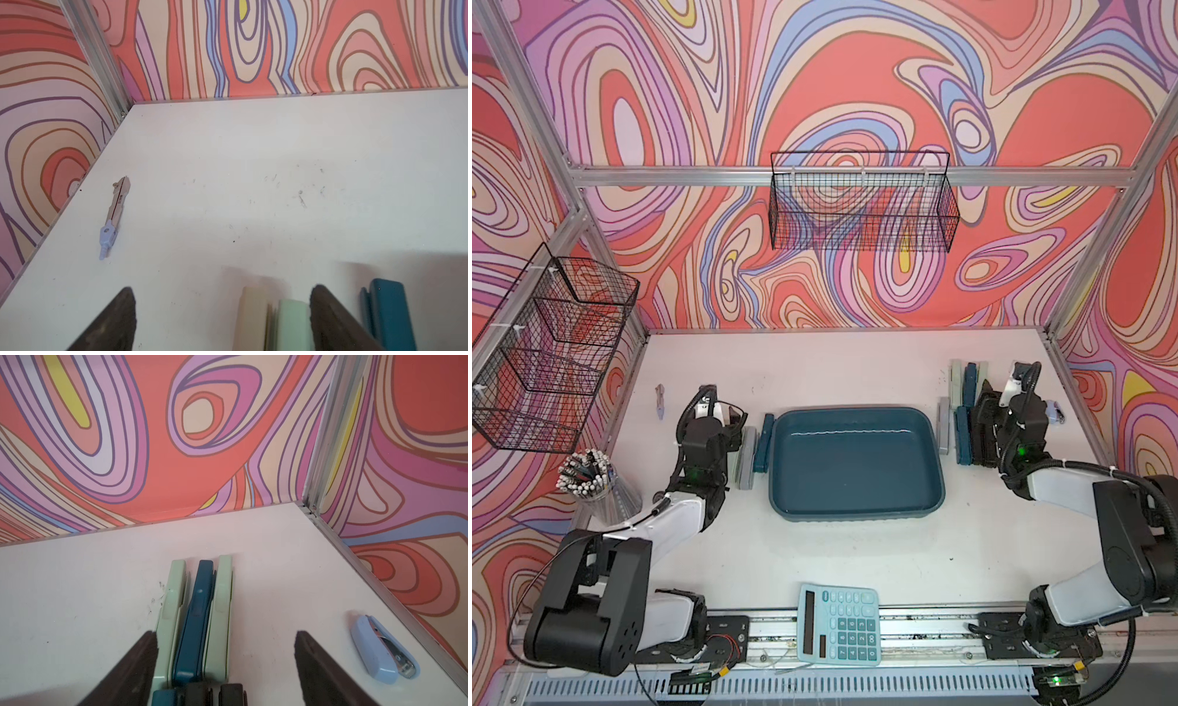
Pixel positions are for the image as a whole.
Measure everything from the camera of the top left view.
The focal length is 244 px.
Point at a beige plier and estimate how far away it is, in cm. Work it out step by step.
Pixel: (251, 327)
Endpoints: (234, 334), (265, 339)
Size in pixels = sqrt((265 - 234)^2 + (339 - 334)^2) = 31 px
Physical size: about 2.1 cm
Depth = focal length * physical size / size in pixels = 244 * 2.1 / 31 = 16.5 cm
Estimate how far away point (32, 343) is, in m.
0.224
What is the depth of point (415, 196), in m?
0.261
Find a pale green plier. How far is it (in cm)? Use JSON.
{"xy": [292, 335], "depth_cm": 16.5}
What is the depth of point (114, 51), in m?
0.465
